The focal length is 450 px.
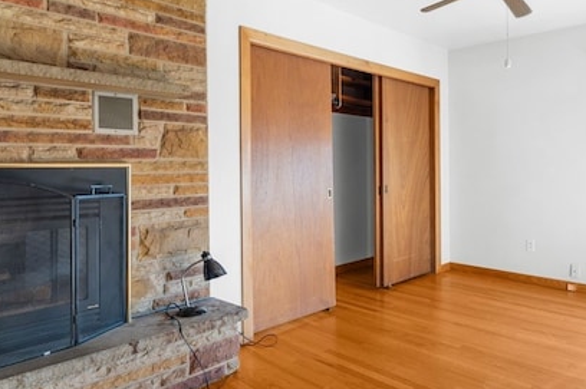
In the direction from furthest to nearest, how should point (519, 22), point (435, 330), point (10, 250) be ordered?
1. point (519, 22)
2. point (435, 330)
3. point (10, 250)

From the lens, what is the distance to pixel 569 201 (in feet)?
13.7

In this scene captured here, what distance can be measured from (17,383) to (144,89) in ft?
4.70

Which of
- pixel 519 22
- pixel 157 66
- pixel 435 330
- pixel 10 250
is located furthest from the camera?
pixel 519 22

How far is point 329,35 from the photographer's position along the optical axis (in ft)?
12.3

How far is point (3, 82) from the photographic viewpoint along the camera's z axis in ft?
7.26

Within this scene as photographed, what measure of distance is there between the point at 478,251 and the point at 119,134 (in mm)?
3951

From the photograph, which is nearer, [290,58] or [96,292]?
[96,292]

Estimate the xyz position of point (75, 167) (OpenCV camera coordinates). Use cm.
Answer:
(-107, -14, 238)

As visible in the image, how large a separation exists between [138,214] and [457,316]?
252 centimetres

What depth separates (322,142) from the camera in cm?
379

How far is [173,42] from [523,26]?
10.7 ft

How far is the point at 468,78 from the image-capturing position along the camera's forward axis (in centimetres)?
488

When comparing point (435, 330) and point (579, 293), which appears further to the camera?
point (579, 293)

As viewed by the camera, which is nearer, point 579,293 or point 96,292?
point 96,292

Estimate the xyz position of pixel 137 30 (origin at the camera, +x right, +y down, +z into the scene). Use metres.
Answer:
(-0.87, -0.93, 2.64)

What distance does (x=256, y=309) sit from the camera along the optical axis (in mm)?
3413

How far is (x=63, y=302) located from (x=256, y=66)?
6.38ft

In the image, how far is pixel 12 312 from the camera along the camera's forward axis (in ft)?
7.20

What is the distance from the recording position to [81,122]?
2450 mm

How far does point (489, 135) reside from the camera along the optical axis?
4.75m

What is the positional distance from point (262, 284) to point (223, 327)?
0.80 m

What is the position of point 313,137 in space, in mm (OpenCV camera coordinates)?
(180, -476, 3721)
